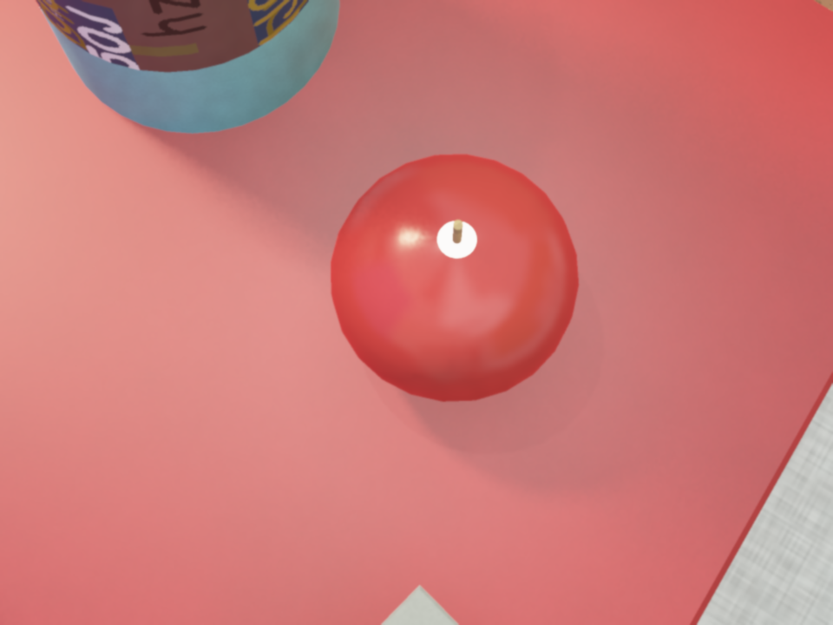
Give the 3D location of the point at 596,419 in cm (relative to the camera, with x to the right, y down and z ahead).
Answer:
(5.1, 3.0, 36.7)

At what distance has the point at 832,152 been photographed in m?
0.391

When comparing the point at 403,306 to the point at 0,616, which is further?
the point at 0,616

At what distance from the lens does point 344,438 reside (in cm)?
36.6

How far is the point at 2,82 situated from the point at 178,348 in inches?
4.07

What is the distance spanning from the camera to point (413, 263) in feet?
1.043

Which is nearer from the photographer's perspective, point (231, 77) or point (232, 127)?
point (231, 77)

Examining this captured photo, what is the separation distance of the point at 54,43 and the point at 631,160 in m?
0.182

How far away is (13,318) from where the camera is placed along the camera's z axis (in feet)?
1.235

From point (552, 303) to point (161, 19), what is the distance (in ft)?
0.401

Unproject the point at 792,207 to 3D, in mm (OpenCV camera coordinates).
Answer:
(112, -31, 385)

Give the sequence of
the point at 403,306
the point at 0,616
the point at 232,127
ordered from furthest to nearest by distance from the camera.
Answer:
the point at 232,127
the point at 0,616
the point at 403,306

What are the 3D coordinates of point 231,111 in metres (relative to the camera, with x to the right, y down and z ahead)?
(-0.055, -0.060, 0.383)

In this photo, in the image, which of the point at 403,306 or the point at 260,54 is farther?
the point at 260,54

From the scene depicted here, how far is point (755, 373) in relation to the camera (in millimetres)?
371

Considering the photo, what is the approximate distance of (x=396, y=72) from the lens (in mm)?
399

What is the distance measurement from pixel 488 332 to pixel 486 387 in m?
0.020

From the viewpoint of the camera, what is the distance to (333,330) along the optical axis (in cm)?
37.5

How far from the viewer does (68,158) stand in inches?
15.39

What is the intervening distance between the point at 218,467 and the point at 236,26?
0.121 metres

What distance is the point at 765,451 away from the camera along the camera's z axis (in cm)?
36.4

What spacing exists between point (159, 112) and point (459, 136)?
0.295 feet

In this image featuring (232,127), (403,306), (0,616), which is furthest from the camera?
(232,127)
